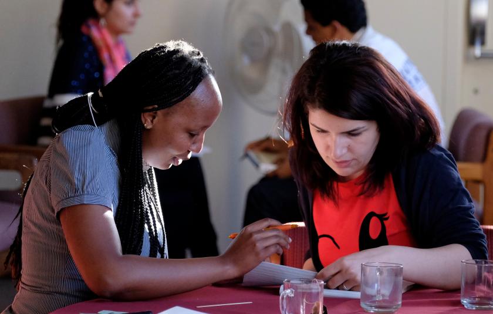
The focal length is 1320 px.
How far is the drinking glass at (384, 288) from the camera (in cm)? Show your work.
Endpoints: (381, 262), (381, 313)
Actual span: about 8.1 cm
Span in pixels = 313 - 262 = 51 px
Depth = focal length * actual span / span in pixels = 1320 * 8.1 / 51 = 209.6 cm
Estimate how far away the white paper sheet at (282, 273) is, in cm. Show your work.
Endpoints: (244, 275), (359, 292)
Actual span: about 19.8 cm
Span in pixels = sqrt((359 - 244)^2 + (292 - 275)^2) = 116 px
Depth = focal length * actual span / span in pixels = 1320 * 19.8 / 116 = 225.3 cm
